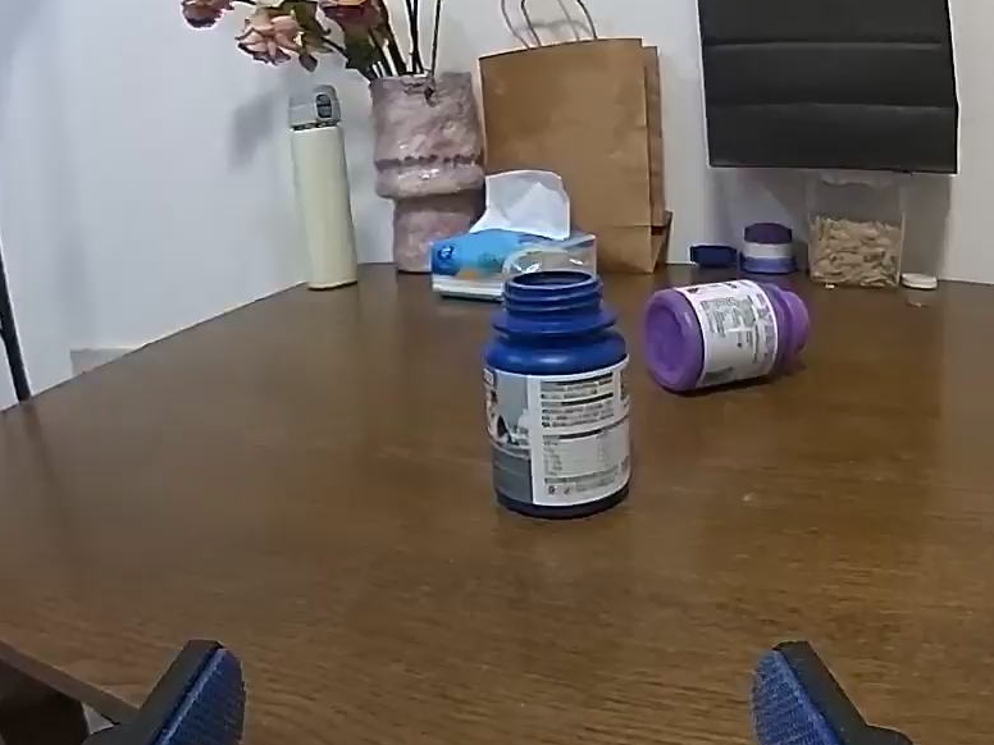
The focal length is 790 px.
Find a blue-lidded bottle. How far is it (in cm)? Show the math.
Position in the image: (557, 393)
Edge pixels: (557, 270), (557, 516)
Size in the image = 516 − 270 = 246 px
Real size ≈ 10.4 cm
Distance from the camera = focal length × real size ÷ size in the image = 790 × 10.4 ÷ 246 = 33.4 cm
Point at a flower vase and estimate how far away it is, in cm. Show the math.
Position in the image: (429, 128)
Edge pixels: (376, 175), (483, 169)
Size in the image = √((483 − 376)² + (175 − 169)²) = 107 px
Real size ≈ 12.5 cm
Distance from the camera = focal length × real size ÷ size in the image = 790 × 12.5 ÷ 107 = 92.3 cm
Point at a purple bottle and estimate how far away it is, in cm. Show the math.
Position in the image: (714, 330)
Edge pixels: (720, 282), (733, 383)
Size in the image = √((733 − 720)² + (383 − 282)²) = 102 px
Real size ≈ 6.1 cm
Distance from the camera = focal length × real size ÷ size in the image = 790 × 6.1 ÷ 102 = 47.2 cm
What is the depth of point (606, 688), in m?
0.234
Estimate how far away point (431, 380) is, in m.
0.531
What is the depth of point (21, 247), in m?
1.382
